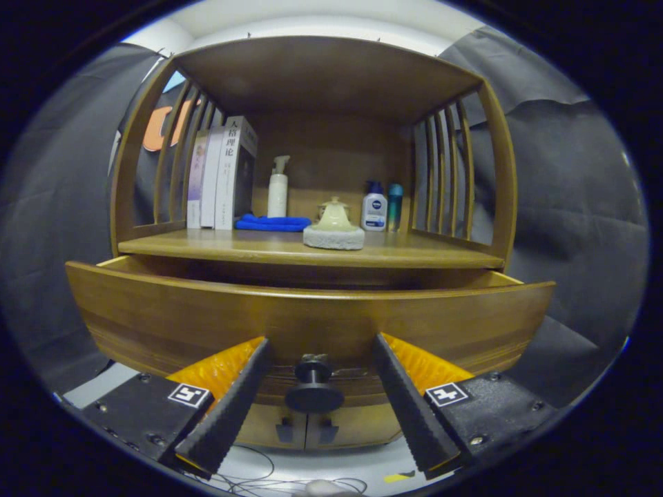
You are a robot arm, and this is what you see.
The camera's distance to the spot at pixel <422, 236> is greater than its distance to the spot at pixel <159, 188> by twenty-two centimetres.
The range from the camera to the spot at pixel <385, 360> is eleven centimetres.
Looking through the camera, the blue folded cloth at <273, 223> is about forty centimetres away.
